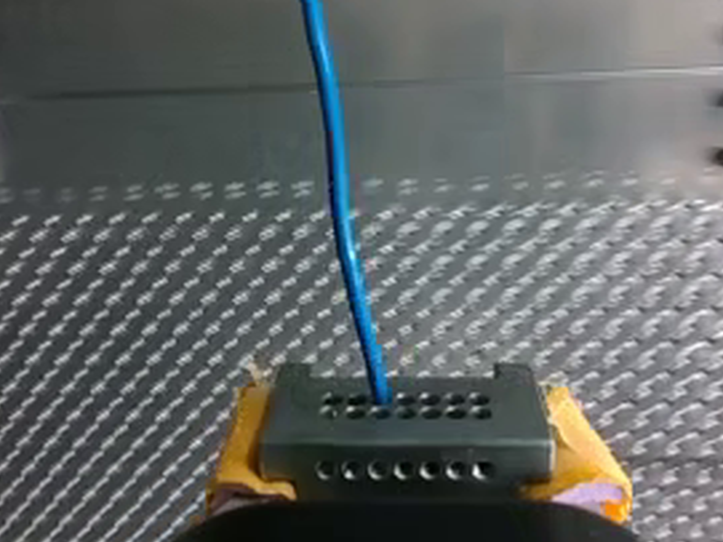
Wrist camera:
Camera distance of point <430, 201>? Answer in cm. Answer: 45.0cm
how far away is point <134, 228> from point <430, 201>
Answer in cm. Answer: 17.6cm
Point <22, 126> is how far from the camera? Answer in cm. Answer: 47.0cm
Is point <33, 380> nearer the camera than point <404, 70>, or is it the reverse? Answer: point <404, 70>
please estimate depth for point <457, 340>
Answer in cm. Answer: 47.5cm
